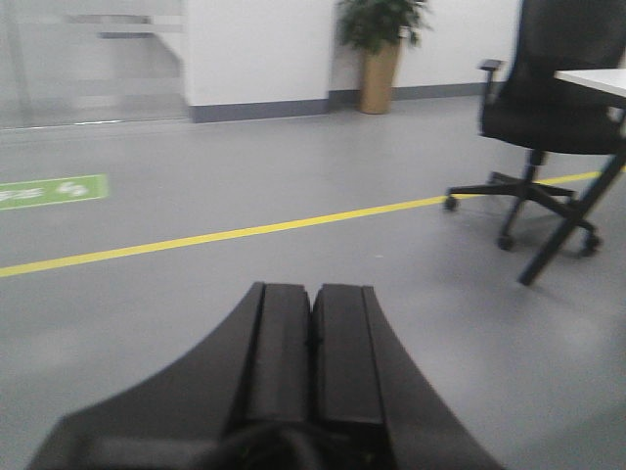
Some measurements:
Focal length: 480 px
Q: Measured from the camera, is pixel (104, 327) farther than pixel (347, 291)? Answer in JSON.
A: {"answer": true}
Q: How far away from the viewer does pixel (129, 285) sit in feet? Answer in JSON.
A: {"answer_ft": 5.2}
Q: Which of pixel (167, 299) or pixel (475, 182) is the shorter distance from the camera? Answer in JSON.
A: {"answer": "pixel (167, 299)"}
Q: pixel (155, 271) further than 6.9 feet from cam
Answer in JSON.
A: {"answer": false}
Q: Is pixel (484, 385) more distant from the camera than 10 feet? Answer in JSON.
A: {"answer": false}
